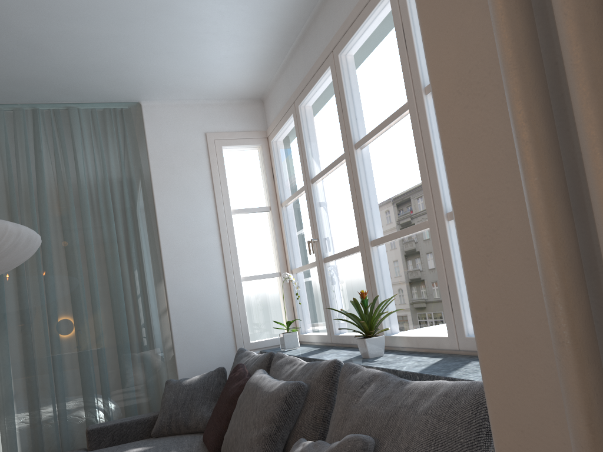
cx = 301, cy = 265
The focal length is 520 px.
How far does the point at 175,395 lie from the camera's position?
10.8ft

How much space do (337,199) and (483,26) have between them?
26763mm

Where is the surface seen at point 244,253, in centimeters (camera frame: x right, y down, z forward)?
(-347, -68, 3149)

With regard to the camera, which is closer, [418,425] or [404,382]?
[418,425]

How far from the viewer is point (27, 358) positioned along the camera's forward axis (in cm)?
346

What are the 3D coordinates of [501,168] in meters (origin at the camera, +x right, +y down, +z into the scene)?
(0.18, -0.09, 0.46)

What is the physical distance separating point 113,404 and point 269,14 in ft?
8.92

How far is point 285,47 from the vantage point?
11.2 ft

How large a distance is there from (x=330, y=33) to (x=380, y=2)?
22.3 inches

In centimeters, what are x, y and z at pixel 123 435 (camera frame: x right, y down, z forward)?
(-111, 107, 325)

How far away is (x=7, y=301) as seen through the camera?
3459 mm

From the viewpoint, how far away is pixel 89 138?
3.75 metres

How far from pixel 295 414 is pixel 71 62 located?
8.48 ft

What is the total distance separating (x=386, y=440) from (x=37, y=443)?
294 cm

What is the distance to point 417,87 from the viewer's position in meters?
2.18

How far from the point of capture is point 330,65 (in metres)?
2.94

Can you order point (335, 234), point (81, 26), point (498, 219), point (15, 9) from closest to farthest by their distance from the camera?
point (498, 219) → point (15, 9) → point (81, 26) → point (335, 234)

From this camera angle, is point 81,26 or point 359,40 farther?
point 359,40

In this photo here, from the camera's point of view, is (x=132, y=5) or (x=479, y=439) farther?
(x=132, y=5)

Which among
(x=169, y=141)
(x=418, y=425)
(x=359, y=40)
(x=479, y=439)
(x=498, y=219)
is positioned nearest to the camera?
(x=498, y=219)

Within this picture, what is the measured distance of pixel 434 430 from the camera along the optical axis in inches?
46.6

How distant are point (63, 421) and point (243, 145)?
238cm

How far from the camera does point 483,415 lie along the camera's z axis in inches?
43.0
